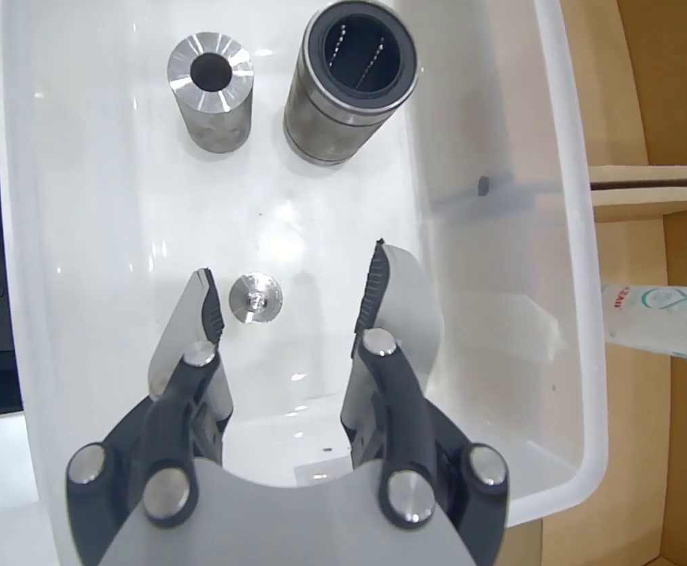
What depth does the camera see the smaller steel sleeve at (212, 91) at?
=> about 13.9 centimetres
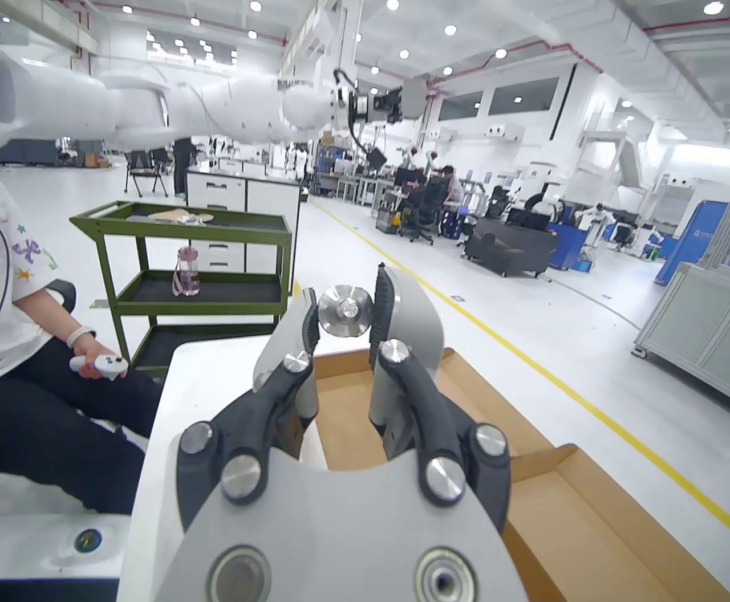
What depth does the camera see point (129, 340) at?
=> about 140.4 centimetres
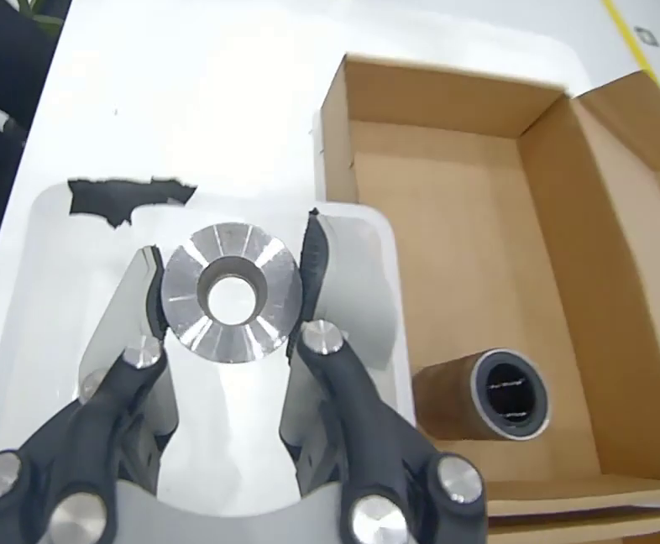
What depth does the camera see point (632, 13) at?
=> about 199.1 centimetres
